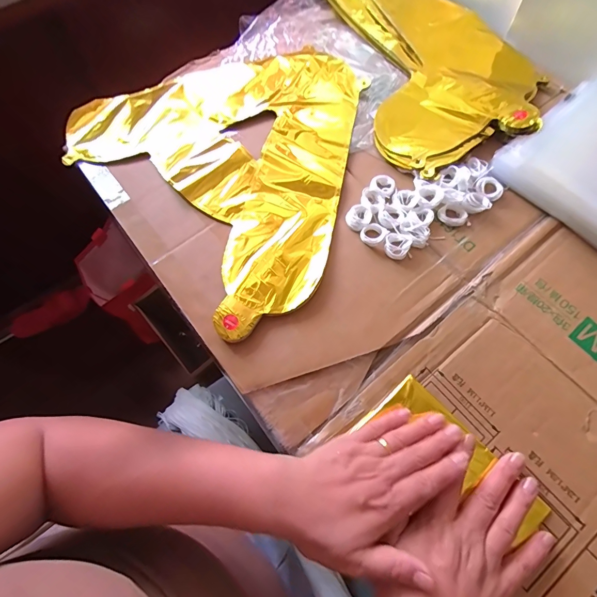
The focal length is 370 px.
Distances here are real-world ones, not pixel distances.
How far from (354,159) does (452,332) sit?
237 mm

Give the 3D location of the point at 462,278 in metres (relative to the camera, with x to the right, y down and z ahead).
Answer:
(0.173, -0.021, 0.392)

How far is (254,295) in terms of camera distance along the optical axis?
1.245ft

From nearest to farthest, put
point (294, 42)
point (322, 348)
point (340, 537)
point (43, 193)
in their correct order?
point (340, 537)
point (322, 348)
point (294, 42)
point (43, 193)

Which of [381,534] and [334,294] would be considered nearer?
[381,534]

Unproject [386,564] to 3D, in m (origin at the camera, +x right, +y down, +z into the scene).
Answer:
(0.062, 0.186, 0.262)

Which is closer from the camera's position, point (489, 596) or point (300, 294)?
point (489, 596)

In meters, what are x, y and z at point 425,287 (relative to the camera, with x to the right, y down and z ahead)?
(0.132, -0.012, 0.389)

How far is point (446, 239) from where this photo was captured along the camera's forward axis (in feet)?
1.344

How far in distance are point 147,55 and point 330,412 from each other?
3.297 feet

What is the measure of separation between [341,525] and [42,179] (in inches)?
35.82

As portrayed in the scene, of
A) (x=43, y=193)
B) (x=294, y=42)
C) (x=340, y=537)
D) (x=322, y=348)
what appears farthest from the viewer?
(x=43, y=193)

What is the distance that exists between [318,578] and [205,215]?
461mm

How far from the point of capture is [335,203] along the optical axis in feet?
1.400

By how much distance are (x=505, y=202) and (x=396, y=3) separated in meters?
0.390

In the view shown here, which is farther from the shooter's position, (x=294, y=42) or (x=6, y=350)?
(x=6, y=350)

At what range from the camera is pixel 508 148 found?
1.382ft

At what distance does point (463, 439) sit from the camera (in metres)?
0.323

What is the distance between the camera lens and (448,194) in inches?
16.52

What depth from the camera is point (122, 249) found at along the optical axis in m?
0.993

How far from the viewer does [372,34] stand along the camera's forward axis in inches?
21.81

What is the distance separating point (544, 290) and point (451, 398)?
0.154 meters

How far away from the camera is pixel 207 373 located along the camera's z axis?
0.805 meters
